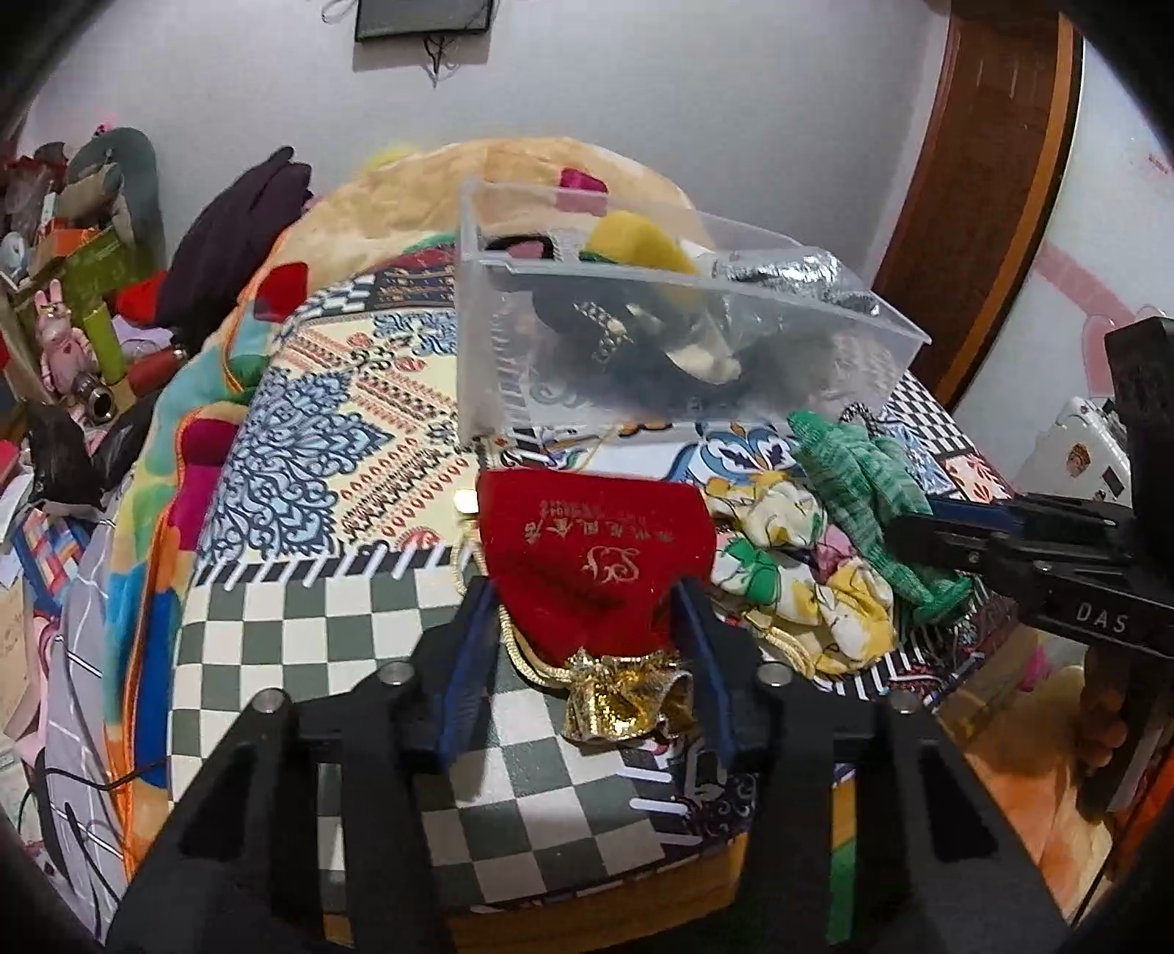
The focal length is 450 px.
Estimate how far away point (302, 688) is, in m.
0.096
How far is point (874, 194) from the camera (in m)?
1.507
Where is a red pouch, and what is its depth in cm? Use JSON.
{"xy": [585, 558], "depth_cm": 11.7}
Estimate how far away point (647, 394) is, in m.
0.190
